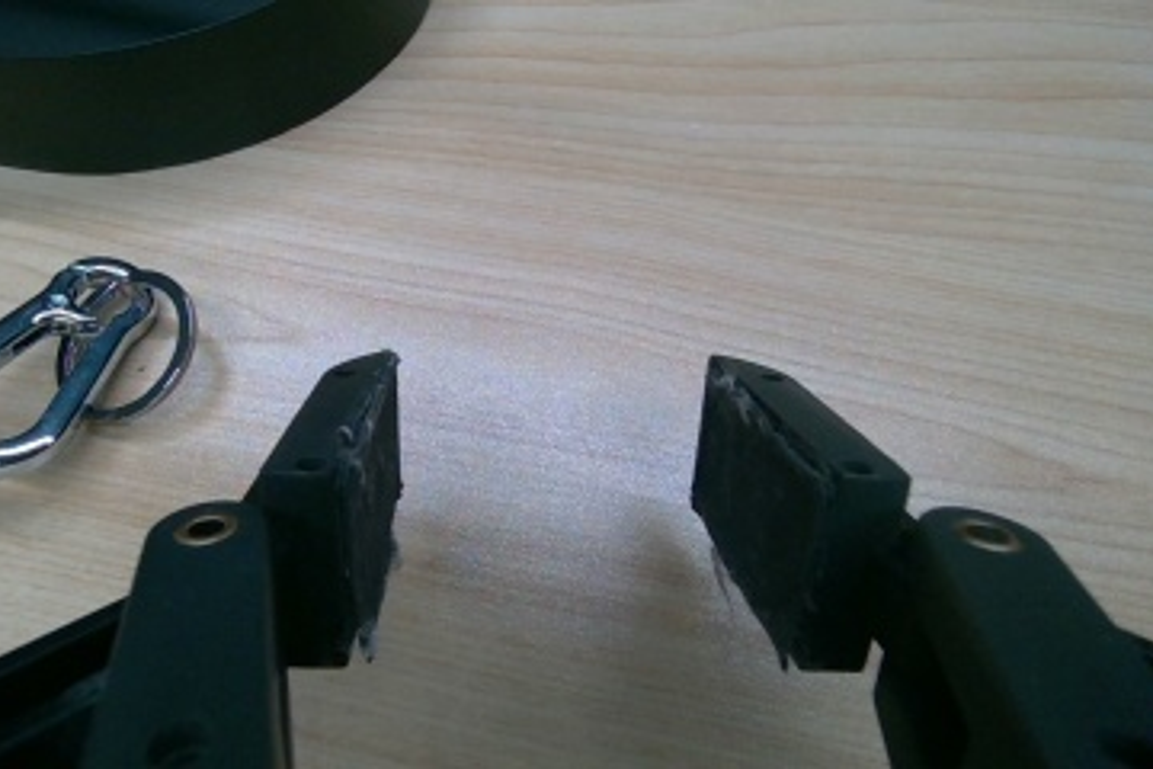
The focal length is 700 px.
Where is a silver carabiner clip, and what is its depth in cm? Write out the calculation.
Location: (94, 309)
Edge pixels: (11, 312), (90, 418)
Span in pixels = √((90 − 11)² + (418 − 312)²) = 132 px
Actual span ≈ 2.3 cm
Distance = focal length × actual span / span in pixels = 700 × 2.3 / 132 = 12.2 cm
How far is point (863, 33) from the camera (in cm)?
18.0
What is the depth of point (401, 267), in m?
0.14
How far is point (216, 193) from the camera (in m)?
0.16
